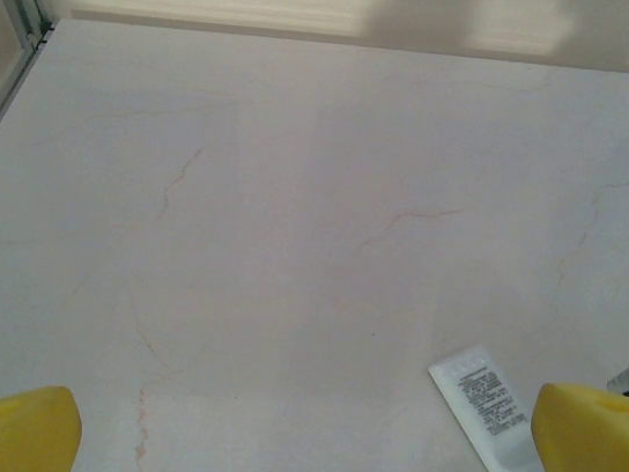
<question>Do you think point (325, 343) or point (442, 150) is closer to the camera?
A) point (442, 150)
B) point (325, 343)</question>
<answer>B) point (325, 343)</answer>
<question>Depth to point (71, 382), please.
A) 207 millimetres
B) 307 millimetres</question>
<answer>B) 307 millimetres</answer>
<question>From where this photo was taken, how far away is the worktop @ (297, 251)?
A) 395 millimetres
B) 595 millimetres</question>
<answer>A) 395 millimetres</answer>
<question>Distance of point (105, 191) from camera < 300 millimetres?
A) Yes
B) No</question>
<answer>B) No</answer>
